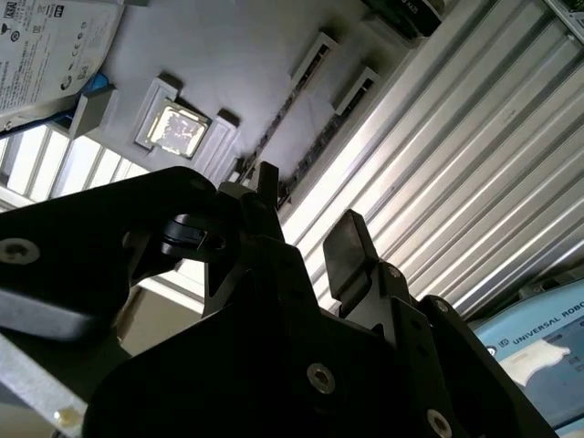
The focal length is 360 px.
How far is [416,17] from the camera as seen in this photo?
0.176 metres

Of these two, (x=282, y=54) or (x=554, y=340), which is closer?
(x=282, y=54)

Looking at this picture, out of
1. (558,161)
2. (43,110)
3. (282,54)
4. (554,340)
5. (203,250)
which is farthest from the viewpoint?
(554,340)

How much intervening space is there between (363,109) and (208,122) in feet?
0.374

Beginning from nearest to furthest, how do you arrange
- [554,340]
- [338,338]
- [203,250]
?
[338,338] < [203,250] < [554,340]

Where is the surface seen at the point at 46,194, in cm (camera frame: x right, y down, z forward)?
(-20.8, -2.0, 30.5)

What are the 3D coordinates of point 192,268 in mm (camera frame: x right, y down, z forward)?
(-93, 48, 344)

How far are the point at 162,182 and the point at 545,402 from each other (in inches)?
19.08

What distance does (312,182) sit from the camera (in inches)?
11.62

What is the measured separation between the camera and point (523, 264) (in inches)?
13.42

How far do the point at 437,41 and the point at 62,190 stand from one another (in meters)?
0.315

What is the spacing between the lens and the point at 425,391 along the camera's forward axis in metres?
0.069

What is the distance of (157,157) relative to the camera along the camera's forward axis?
0.918 ft

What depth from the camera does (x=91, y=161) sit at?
11.39 inches

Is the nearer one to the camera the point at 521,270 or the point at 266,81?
the point at 266,81

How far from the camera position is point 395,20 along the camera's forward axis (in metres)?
0.192

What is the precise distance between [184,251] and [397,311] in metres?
0.059

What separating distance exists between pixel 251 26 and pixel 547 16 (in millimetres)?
198

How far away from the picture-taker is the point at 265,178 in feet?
0.444

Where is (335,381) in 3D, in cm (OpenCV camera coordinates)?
(0.8, 2.9, 6.3)

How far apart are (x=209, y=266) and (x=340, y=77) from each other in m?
0.193

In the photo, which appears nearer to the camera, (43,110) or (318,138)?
(43,110)

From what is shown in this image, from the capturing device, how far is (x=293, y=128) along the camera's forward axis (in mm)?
269
